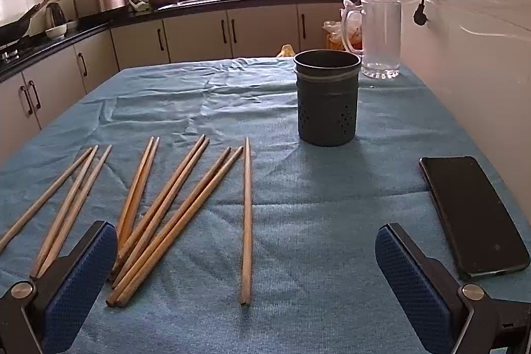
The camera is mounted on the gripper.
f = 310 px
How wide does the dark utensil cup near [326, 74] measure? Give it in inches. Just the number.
2.8
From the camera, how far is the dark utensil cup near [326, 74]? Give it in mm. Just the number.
323
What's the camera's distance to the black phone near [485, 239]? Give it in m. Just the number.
0.195
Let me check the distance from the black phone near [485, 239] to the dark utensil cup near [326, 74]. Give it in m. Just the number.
0.230
